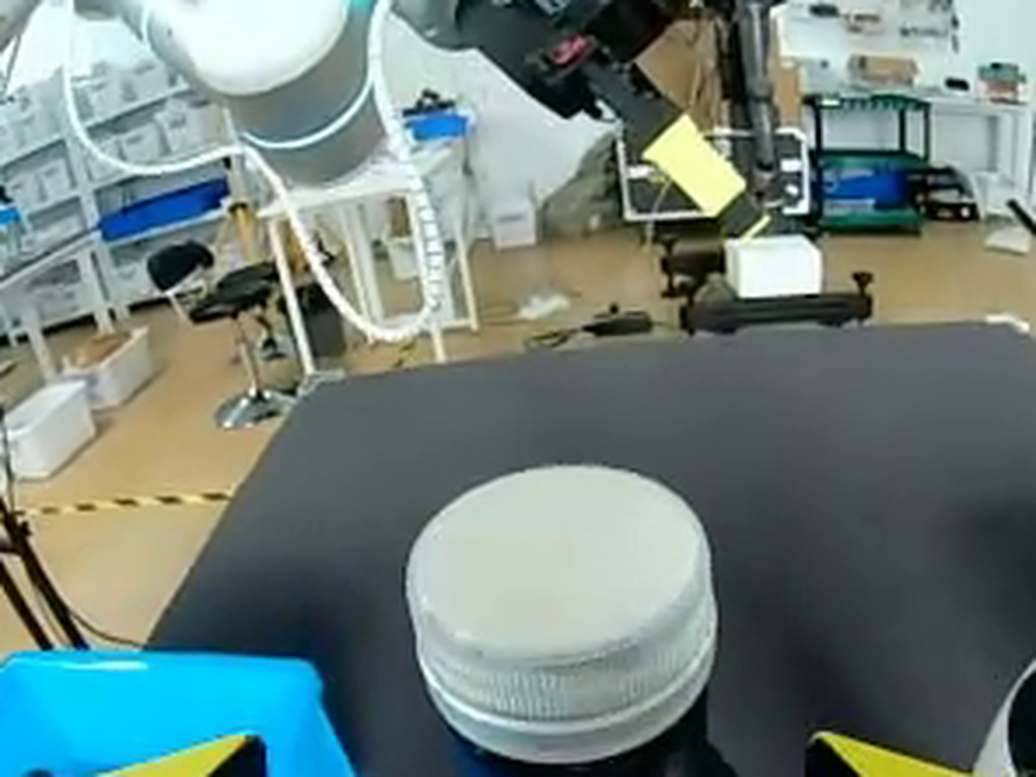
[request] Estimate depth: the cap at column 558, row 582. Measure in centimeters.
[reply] 8.7 centimeters
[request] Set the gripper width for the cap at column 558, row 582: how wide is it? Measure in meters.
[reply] 0.035 meters
